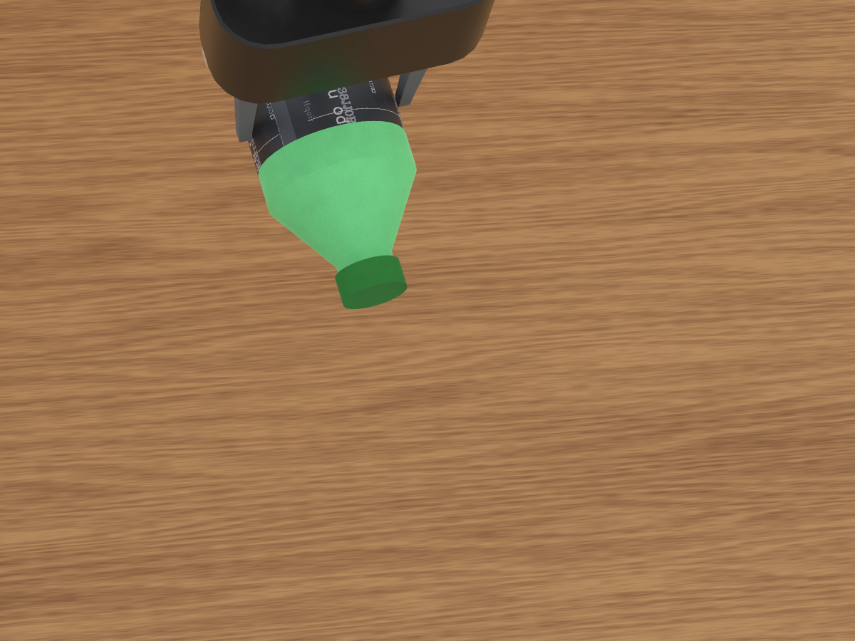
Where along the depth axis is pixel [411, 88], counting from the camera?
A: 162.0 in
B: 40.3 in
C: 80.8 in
B
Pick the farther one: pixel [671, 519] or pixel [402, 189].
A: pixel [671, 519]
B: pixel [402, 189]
A
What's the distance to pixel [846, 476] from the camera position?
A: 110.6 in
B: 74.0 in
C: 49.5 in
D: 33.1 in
B
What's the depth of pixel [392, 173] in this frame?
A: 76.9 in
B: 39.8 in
B
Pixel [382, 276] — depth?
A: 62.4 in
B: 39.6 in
B
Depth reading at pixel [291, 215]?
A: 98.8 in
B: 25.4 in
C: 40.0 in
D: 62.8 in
C
